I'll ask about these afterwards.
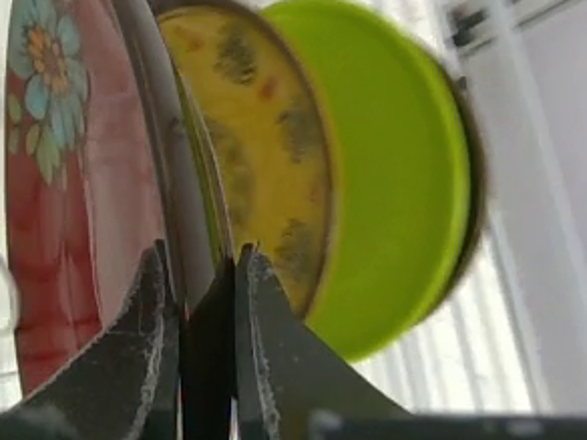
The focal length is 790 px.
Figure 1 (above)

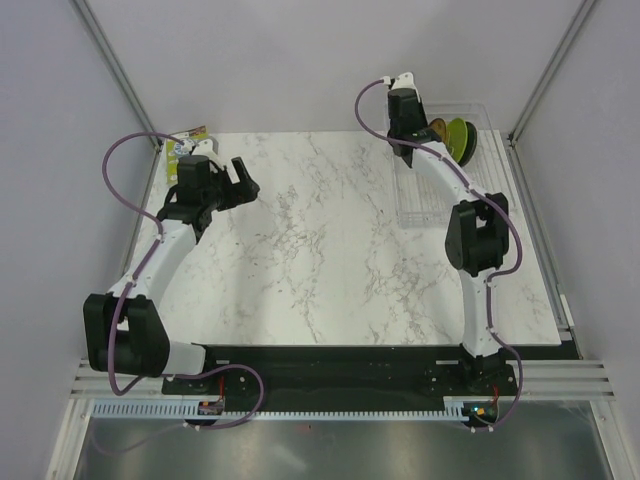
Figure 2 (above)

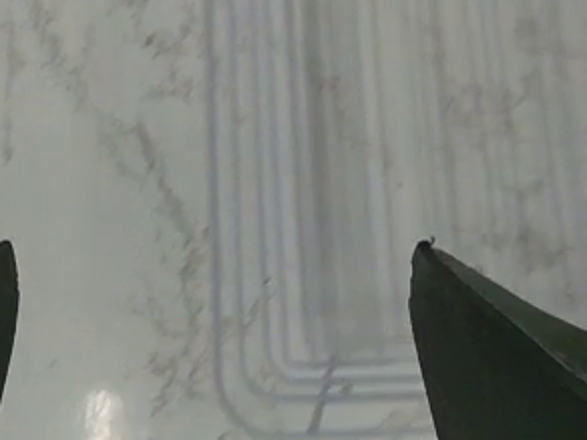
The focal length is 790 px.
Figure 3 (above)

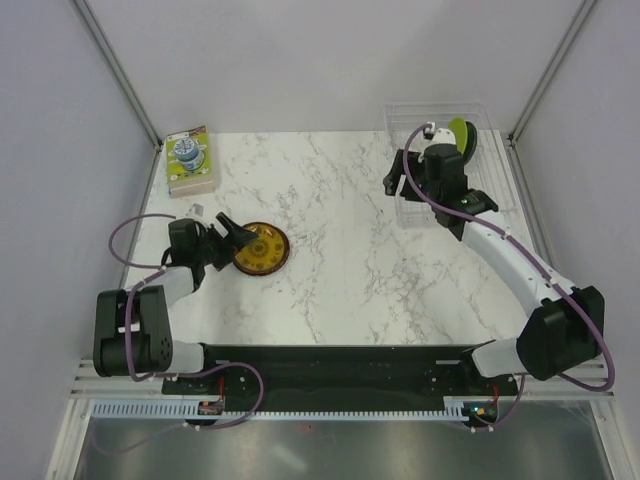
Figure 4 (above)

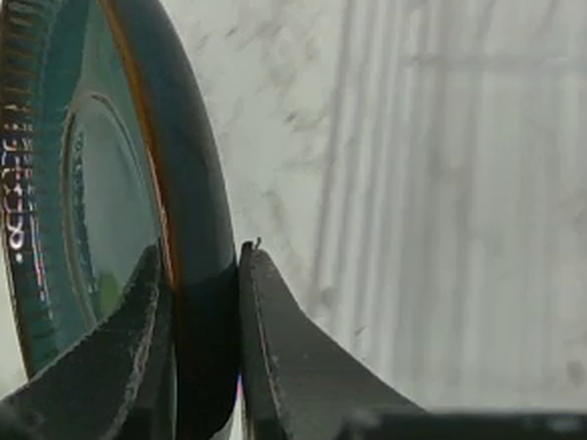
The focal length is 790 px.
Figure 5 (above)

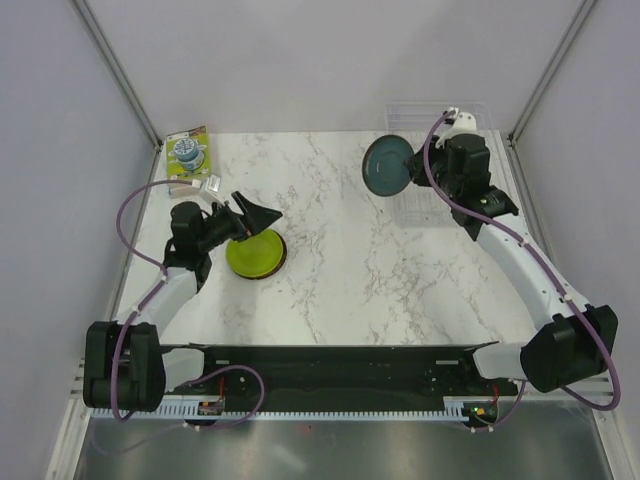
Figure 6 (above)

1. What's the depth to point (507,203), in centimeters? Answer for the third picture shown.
About 38.3 cm
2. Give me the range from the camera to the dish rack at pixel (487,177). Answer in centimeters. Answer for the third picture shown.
About 38.5 cm
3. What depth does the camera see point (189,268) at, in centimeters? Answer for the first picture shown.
About 11.5 cm
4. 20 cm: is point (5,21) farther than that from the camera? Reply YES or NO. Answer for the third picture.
YES
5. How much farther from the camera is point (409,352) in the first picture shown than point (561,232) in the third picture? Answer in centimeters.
6.0 cm
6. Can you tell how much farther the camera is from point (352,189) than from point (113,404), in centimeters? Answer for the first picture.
About 22.6 cm
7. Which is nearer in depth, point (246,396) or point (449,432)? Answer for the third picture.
Point (449,432)
